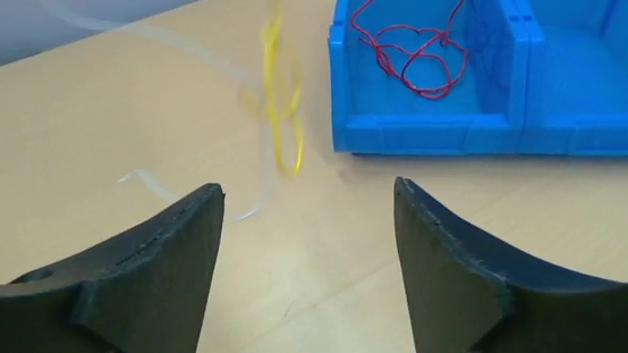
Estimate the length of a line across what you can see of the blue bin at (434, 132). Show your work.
Physical span ~ 14.9 cm
Opposite edges: (329, 45), (527, 45)
Span in the image = 527 - 329 = 198 px
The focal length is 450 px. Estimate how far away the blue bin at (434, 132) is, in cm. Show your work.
Depth = focal length * physical span / span in the image = 450 * 14.9 / 198 = 33.9 cm
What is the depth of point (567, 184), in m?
0.370
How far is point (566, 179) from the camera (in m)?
0.373
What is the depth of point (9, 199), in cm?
41.5
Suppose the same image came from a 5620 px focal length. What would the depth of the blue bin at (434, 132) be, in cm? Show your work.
Depth = focal length * physical span / span in the image = 5620 * 14.9 / 198 = 422.9 cm
